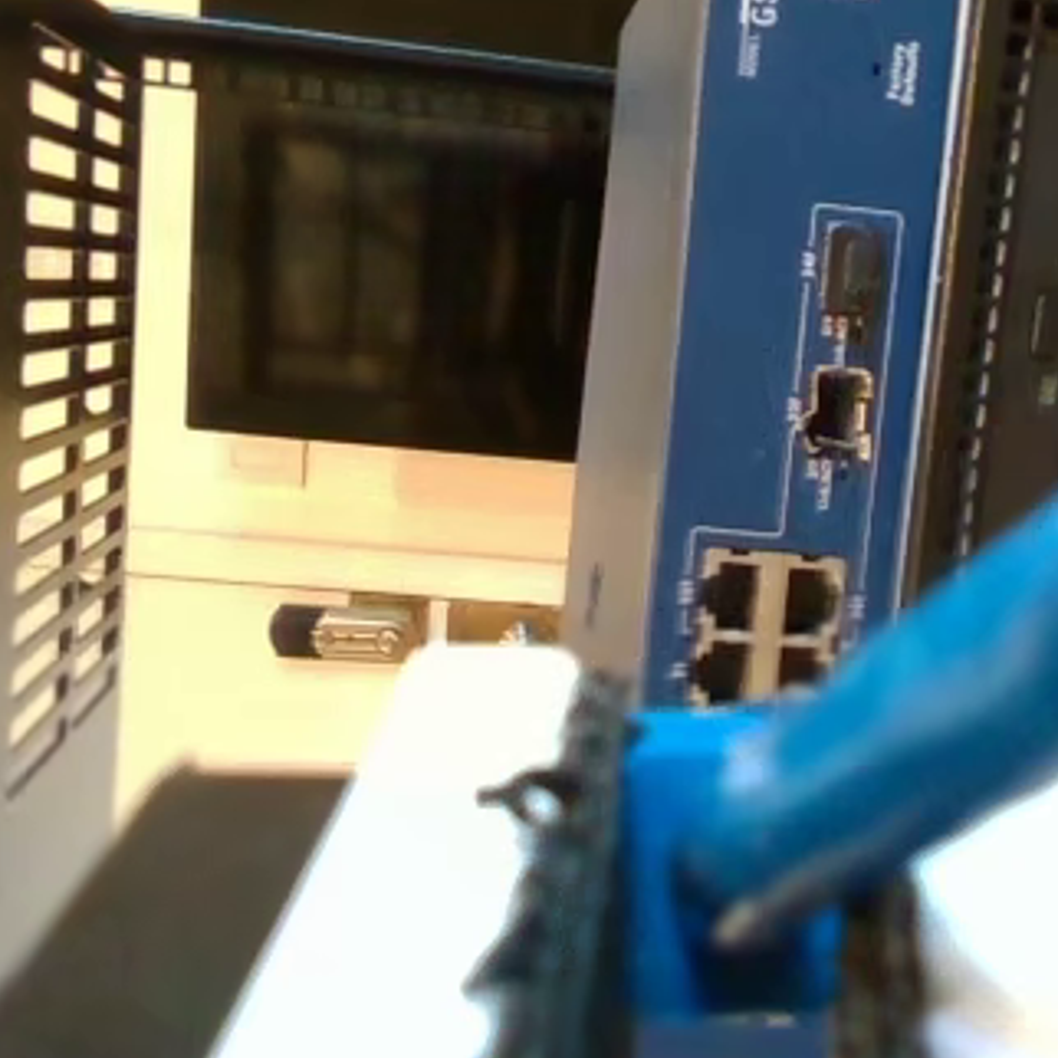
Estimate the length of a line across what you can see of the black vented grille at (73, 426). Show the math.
Real size ≈ 20.4 cm
Endpoints: (64, 742), (85, 52)
Size in pixels = √((85 - 64)² + (742 - 52)²) = 690 px
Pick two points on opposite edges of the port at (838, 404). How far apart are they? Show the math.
Real size ≈ 1.6 cm
Endpoints: (835, 458), (841, 366)
Size in pixels = √((841 - 835)² + (458 - 366)²) = 92 px
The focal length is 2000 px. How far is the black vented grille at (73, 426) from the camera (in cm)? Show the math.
Distance = focal length · real size / size in pixels = 2000 · 20.4 / 690 = 59.1 cm
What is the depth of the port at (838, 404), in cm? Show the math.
Distance = focal length · real size / size in pixels = 2000 · 1.6 / 92 = 34.8 cm
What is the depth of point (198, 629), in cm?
252.8
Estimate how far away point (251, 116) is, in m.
2.360
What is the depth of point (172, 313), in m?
2.415
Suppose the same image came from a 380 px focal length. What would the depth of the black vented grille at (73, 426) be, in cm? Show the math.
Distance = focal length · real size / size in pixels = 380 · 20.4 / 690 = 11.2 cm
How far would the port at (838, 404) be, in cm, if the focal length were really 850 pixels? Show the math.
Distance = focal length · real size / size in pixels = 850 · 1.6 / 92 = 14.8 cm
